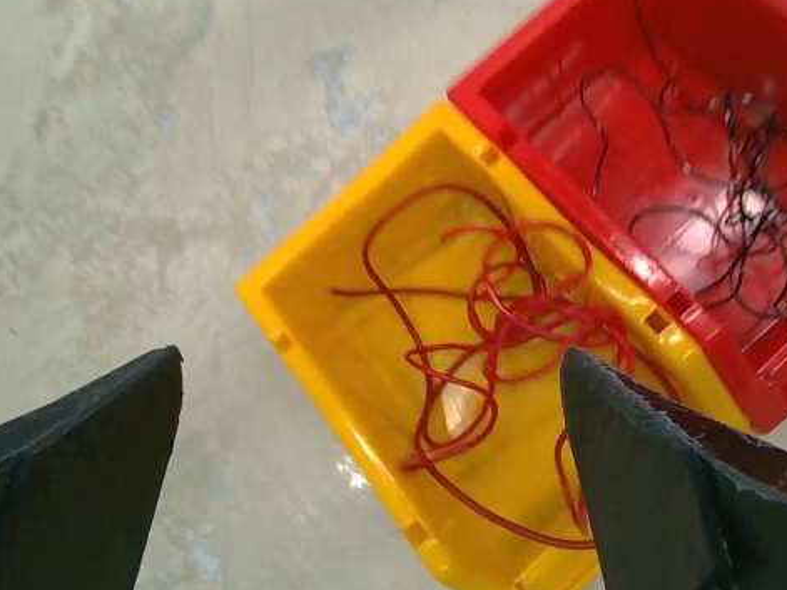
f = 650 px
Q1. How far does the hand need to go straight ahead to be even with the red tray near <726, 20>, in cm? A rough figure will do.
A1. 17 cm

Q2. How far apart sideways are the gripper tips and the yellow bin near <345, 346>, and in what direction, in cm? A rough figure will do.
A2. Left by 2 cm

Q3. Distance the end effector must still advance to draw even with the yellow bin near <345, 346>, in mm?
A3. 92 mm

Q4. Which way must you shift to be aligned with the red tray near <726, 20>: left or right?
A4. Right

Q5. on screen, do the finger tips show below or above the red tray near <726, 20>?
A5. Below

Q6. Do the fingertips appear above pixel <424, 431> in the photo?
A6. Yes

